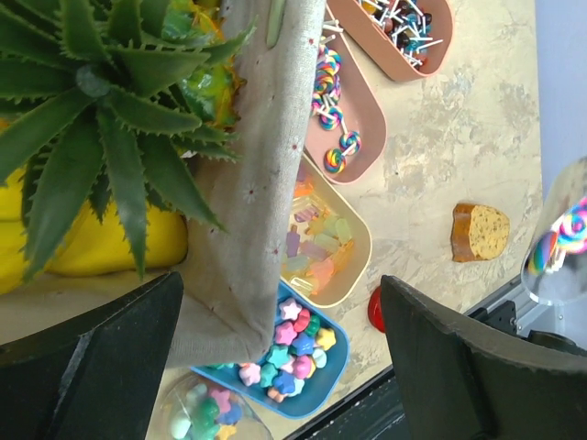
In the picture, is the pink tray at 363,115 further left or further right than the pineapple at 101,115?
right
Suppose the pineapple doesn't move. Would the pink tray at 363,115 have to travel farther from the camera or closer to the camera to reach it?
closer
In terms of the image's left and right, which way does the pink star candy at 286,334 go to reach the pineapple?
left
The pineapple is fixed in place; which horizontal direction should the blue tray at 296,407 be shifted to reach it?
left
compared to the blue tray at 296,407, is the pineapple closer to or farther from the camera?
closer
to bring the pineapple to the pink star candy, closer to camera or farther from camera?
farther
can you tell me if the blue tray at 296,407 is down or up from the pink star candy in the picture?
down
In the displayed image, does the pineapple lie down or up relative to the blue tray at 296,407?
up
